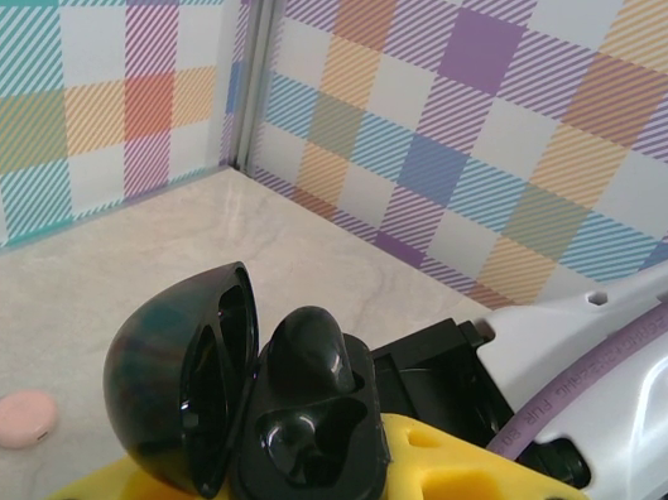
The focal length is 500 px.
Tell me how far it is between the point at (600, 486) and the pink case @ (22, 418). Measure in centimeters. ~41.6 cm.
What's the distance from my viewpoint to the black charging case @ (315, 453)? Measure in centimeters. ~7.2 cm.
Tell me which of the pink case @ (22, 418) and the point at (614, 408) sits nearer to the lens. The point at (614, 408).
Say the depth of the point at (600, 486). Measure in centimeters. ~12.3 cm.
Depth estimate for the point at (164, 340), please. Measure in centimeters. ~6.3 cm.
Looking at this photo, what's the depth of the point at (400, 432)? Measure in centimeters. ~8.0 cm.
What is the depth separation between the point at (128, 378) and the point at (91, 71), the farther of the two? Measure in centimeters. ~52.3 cm.
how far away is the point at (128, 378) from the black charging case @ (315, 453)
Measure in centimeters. ~2.9 cm.
